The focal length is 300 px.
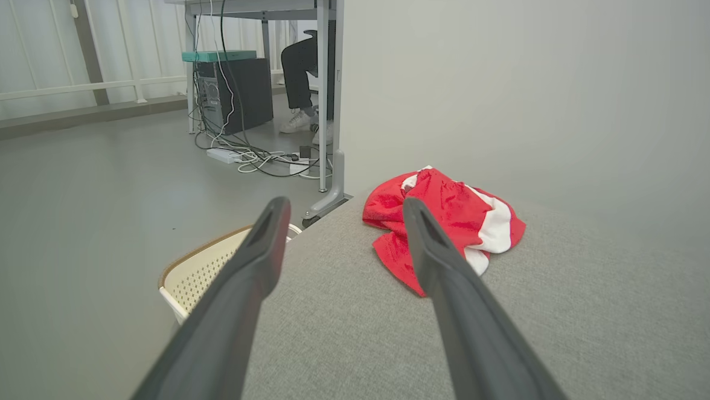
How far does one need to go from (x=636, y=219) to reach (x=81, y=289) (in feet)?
4.818

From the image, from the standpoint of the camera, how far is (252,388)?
0.220m

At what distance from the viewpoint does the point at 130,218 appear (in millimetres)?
1179

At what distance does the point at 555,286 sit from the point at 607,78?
0.535 metres

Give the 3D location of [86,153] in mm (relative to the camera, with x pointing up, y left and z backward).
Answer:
(294, 1695, -1791)

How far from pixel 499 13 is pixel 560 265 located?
1.933 feet

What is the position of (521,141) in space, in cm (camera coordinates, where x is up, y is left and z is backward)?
(14.4, -40.9, -71.2)

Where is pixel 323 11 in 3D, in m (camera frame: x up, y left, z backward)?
(0.678, 0.114, -1.024)

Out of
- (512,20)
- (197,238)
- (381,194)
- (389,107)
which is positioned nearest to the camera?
(381,194)

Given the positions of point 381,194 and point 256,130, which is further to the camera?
point 256,130

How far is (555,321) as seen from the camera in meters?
0.262

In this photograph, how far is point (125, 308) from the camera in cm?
79.4

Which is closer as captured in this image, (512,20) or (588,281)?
(588,281)

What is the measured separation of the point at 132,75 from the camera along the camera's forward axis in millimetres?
2418

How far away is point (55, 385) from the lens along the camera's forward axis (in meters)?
0.603

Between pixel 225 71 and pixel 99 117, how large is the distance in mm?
1427

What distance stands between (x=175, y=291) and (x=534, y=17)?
99.4cm

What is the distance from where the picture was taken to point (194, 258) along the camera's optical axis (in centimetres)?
70.1

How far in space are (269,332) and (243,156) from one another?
61.18 inches

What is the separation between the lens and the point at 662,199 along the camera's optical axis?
0.594 m

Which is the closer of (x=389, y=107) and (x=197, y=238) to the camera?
(x=389, y=107)

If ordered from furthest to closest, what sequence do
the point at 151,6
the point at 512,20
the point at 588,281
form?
the point at 151,6, the point at 512,20, the point at 588,281

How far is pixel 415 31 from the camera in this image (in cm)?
75.4
